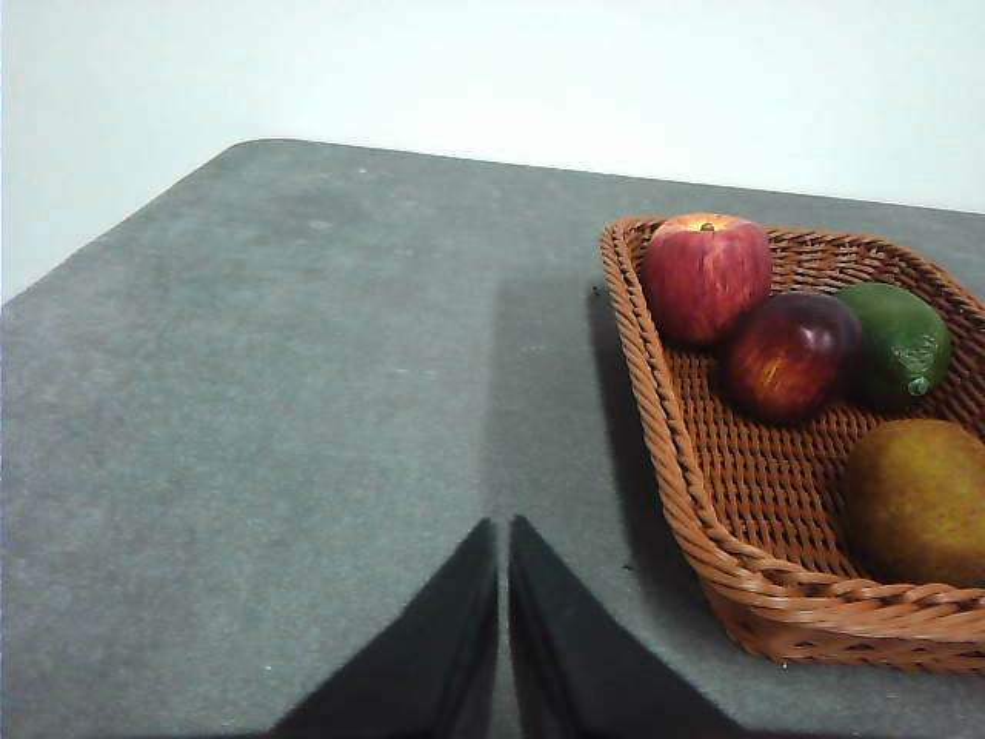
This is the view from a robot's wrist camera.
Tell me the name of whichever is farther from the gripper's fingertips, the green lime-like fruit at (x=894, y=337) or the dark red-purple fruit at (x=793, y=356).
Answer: the green lime-like fruit
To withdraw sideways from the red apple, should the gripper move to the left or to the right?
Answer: left
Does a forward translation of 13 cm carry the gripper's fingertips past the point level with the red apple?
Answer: no
